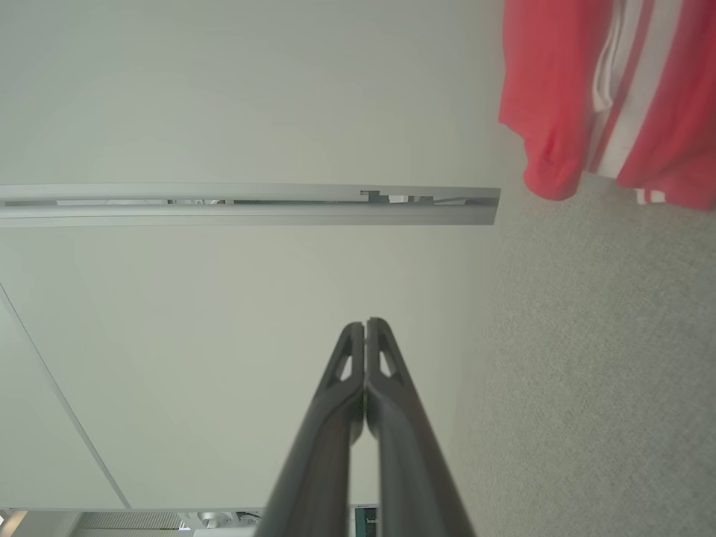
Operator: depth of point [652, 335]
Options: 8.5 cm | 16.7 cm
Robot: 16.7 cm
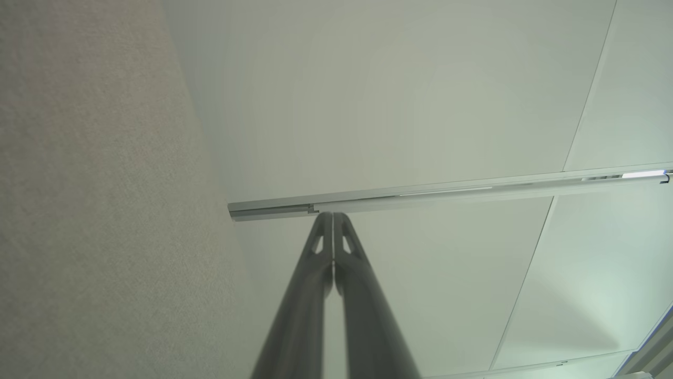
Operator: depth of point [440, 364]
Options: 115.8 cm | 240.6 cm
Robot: 115.8 cm
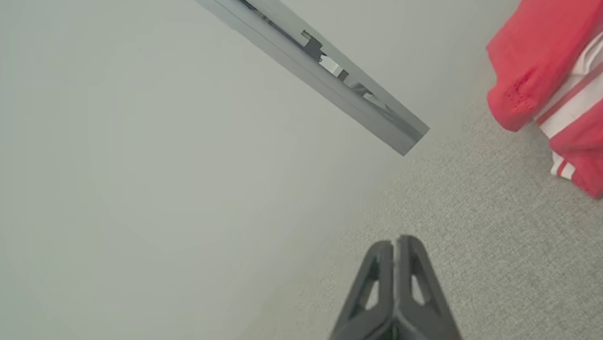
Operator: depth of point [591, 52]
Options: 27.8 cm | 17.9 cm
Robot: 17.9 cm
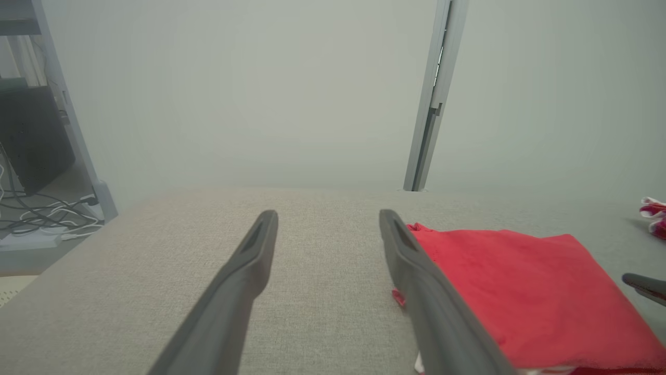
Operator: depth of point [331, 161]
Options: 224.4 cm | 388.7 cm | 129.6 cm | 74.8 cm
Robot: 74.8 cm
